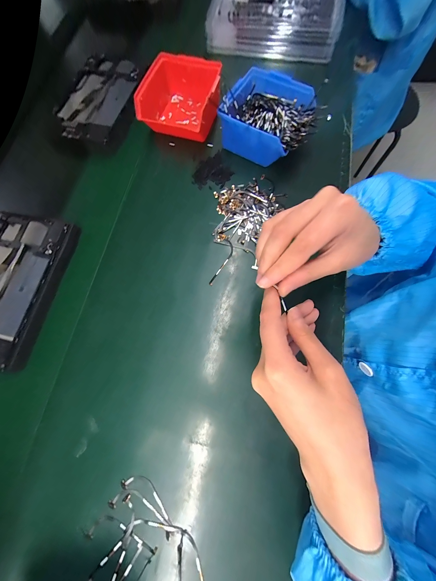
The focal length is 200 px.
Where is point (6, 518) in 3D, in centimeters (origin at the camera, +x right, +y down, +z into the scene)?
(-25.7, 27.7, 24.4)

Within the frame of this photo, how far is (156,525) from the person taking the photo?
0.241m

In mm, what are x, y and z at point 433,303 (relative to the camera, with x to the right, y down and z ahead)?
(220, 13, 205)

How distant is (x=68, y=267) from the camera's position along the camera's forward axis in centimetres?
33.9

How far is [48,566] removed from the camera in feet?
0.764

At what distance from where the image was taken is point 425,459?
0.183 metres

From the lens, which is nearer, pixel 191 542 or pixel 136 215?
pixel 191 542

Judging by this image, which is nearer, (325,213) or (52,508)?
(325,213)

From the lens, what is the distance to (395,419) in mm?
228

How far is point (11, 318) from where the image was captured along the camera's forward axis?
0.988 feet

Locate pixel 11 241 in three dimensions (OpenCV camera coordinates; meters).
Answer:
(-0.346, -0.082, 0.337)

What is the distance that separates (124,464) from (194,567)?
13.3 centimetres

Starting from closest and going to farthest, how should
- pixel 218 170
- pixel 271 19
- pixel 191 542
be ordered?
1. pixel 191 542
2. pixel 218 170
3. pixel 271 19

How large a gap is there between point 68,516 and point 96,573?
0.219ft

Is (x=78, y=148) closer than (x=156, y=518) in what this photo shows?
No

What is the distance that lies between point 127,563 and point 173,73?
0.752 m

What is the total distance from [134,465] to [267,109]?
571 mm

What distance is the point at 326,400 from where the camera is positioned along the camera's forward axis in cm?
12.8

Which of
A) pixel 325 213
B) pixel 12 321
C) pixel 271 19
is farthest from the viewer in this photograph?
pixel 271 19

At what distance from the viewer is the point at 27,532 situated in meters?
0.243

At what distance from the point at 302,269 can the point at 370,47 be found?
2.797 feet

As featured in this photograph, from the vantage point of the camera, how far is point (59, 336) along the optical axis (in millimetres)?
314

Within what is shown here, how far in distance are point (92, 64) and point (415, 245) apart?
2.352 ft
